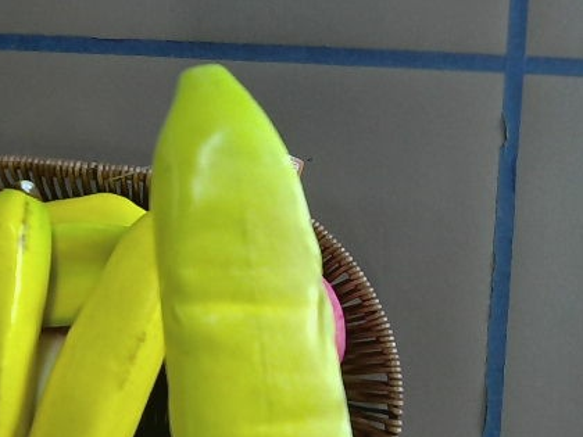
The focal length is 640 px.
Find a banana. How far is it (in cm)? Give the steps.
Location: (107, 364)
Opposite edges: (47, 381), (142, 410)
Apparent size = √((142 - 47)² + (410 - 381)²) = 99 px
Physical size ≈ 4.0 cm
Distance from the camera = focal length · physical size / apparent size = 640 · 4.0 / 99 = 25.9 cm
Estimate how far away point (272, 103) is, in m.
0.37
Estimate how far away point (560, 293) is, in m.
0.35
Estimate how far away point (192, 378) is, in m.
0.12
